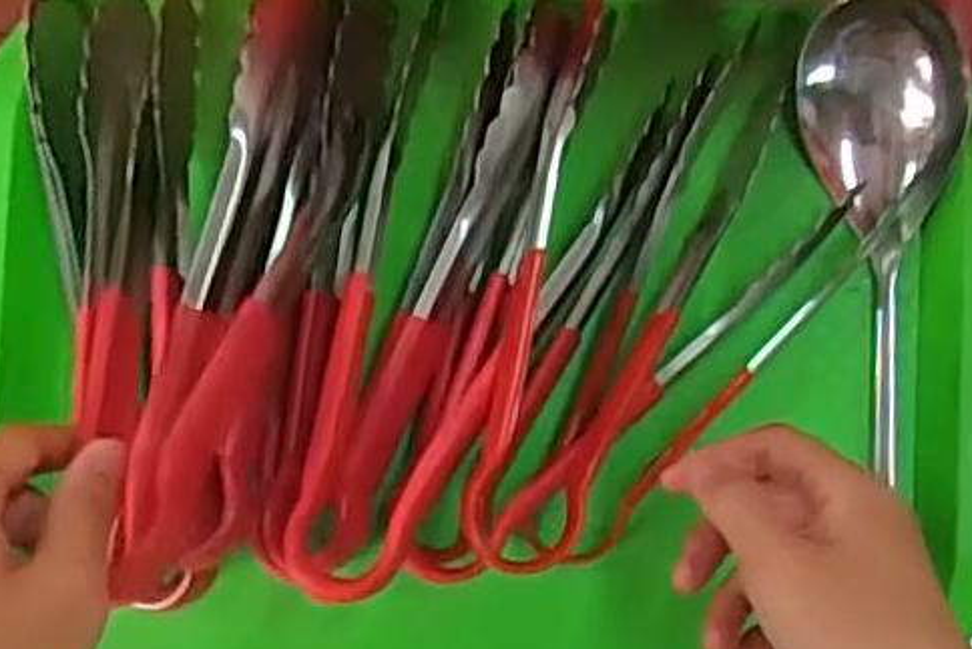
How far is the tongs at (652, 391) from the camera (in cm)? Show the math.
Opposite edges: (520, 563), (936, 150)
True size ≈ 23.5 cm
Size in the image = √((936 − 520)² + (563 − 150)²) = 586 px
Focal length ≈ 1240 px
Distance = focal length × true size ÷ size in the image = 1240 × 23.5 ÷ 586 = 49.7 cm
